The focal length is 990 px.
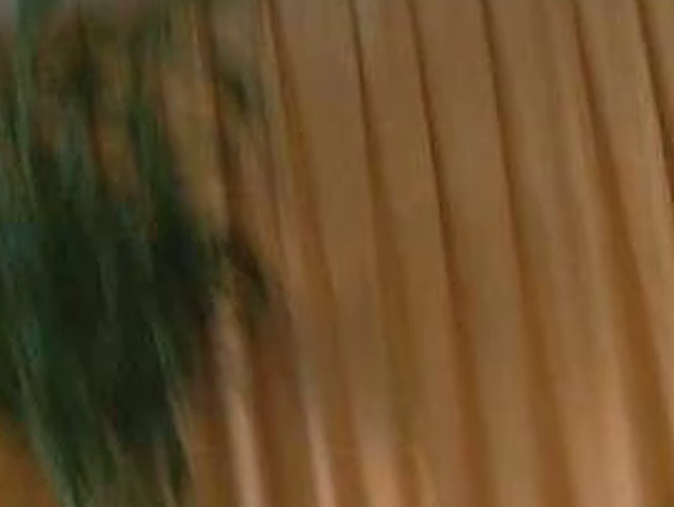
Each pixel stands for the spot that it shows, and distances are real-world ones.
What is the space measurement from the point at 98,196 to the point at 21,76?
266 millimetres

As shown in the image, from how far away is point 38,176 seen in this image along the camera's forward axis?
180.1 cm

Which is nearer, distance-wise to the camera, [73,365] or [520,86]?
[73,365]

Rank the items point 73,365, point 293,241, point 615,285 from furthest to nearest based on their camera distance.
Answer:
1. point 293,241
2. point 615,285
3. point 73,365

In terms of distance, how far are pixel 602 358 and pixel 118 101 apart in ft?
3.85

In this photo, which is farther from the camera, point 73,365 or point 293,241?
point 293,241

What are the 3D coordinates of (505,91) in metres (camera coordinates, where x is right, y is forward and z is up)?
(0.402, 2.349, 0.382)

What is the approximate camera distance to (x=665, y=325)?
7.038 feet

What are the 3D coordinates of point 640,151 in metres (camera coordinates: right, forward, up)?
(0.690, 2.218, 0.232)

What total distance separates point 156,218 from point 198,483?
884mm

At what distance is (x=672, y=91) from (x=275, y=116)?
38.04 inches

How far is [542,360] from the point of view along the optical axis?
87.80 inches

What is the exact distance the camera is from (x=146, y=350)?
1.78 m

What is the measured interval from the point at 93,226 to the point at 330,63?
933mm

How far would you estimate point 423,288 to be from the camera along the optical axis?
7.713 ft

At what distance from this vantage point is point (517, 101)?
2336 millimetres

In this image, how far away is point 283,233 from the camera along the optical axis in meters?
2.49

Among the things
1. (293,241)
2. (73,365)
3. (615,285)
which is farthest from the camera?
(293,241)

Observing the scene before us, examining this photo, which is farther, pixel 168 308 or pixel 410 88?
pixel 410 88

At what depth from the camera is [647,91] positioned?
7.325ft

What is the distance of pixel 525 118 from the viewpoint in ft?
7.62

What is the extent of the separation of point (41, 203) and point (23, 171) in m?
0.07

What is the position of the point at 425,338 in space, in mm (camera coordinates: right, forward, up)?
(214, 2334, -204)
